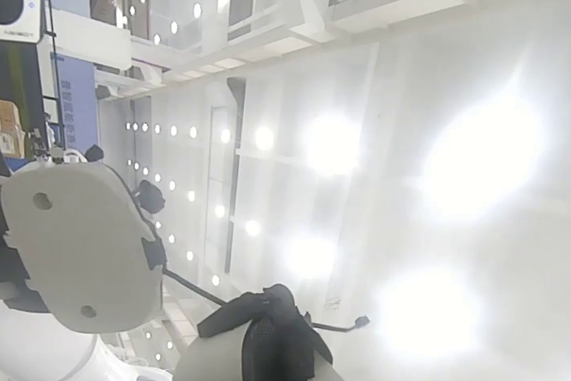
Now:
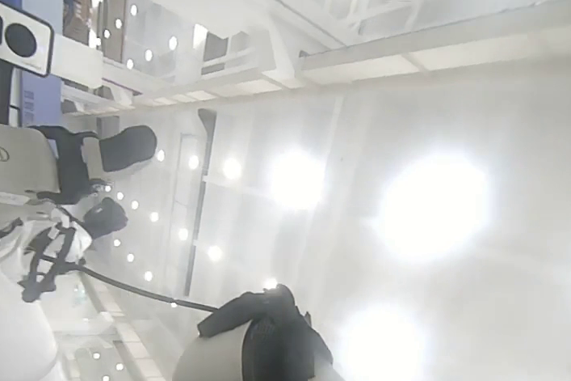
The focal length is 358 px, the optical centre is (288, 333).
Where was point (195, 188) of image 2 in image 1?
[228, 162]
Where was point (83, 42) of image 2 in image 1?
[111, 22]
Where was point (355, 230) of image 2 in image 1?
[396, 192]
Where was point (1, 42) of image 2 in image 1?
moved
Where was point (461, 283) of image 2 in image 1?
[516, 241]
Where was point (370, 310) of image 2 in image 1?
[414, 276]
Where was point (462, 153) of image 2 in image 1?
[516, 93]
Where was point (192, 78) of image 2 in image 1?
[219, 46]
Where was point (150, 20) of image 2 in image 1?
out of view
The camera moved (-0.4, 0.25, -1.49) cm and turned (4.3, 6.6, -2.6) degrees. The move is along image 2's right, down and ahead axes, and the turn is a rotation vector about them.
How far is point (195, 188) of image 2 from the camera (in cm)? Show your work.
Match in image 1: (228, 162)
Lens distortion: small
With the camera's turn undone = (228, 162) rotated by (-4.3, -6.6, 2.6) degrees = (195, 187)
Disparity in y = 187 - 188 = -1 px, too small to triangulate
Estimated depth ≈ 602.5 cm
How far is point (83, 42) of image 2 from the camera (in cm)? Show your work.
Match in image 1: (111, 22)
Lens distortion: small
With the camera's turn undone = (111, 22) rotated by (-4.3, -6.6, 2.6) degrees = (84, 41)
Disparity in x = 84 - 83 = 1 px, too small to triangulate
Estimated depth ≈ 518.7 cm
